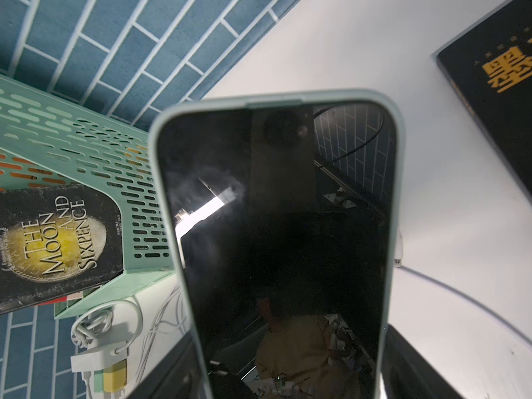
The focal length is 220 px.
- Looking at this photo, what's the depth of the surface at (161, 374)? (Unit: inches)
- 3 inches.
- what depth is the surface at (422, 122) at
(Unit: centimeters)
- 21 centimeters.
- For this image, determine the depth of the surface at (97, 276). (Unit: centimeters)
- 36 centimeters.
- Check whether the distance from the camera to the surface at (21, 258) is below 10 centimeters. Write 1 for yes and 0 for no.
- 0
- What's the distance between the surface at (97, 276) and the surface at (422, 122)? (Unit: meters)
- 0.47 meters.
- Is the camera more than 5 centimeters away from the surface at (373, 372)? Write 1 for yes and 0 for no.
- 1
